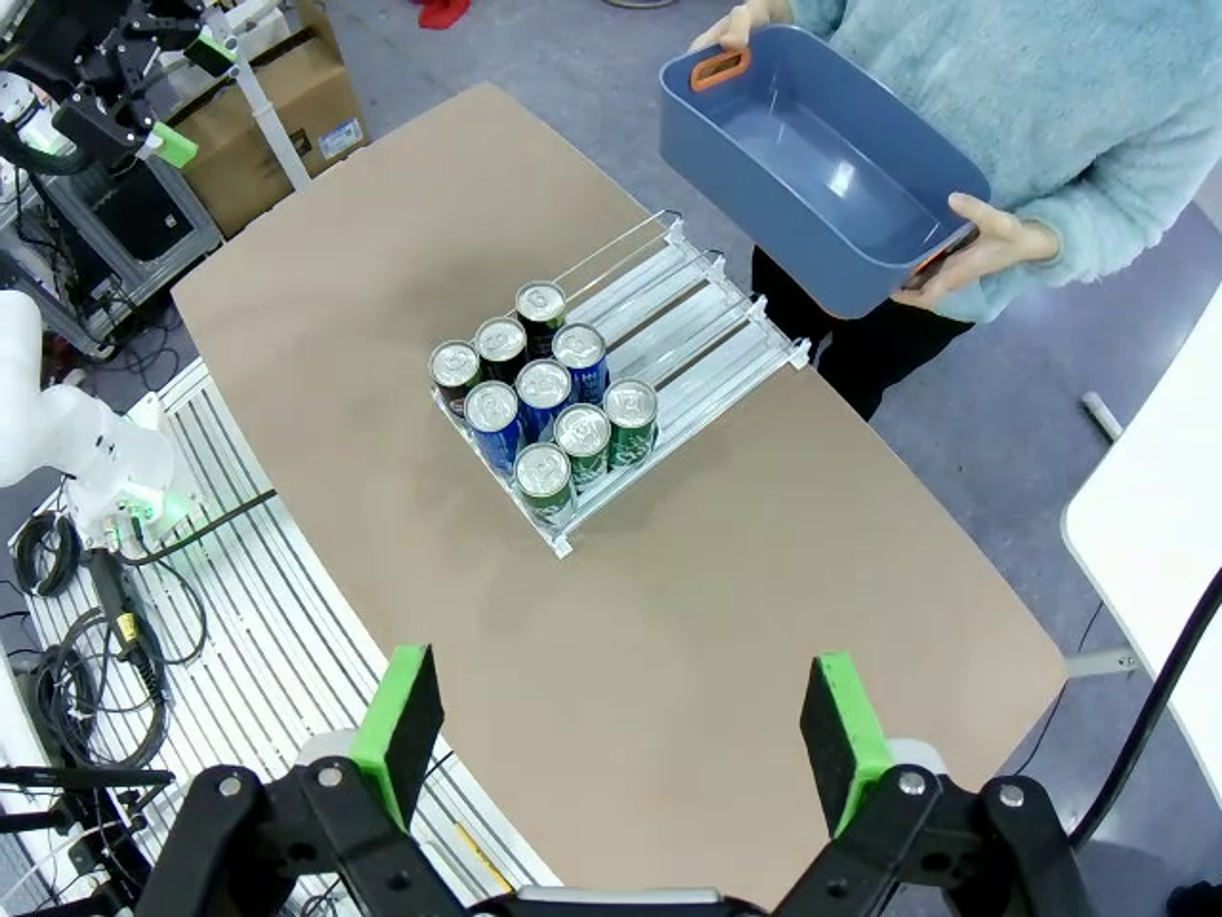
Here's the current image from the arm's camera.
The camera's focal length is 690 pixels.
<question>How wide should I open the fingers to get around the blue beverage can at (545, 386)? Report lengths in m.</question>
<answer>0.045 metres</answer>
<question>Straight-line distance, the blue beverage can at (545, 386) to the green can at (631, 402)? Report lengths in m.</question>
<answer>0.082 metres</answer>
